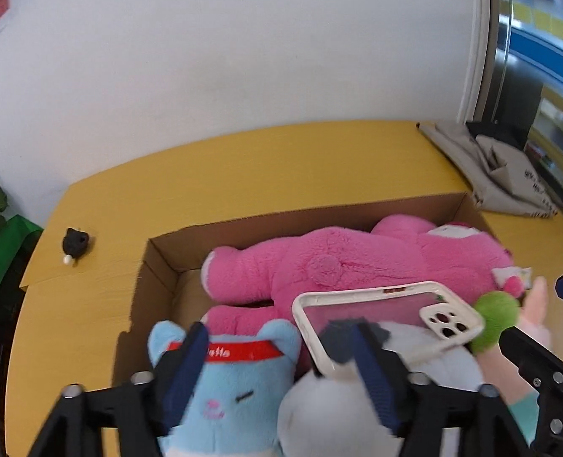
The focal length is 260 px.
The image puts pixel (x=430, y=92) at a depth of 0.620 m.
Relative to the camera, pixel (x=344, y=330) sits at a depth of 0.148 m.
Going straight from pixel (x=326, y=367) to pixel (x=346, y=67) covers 0.684 m.
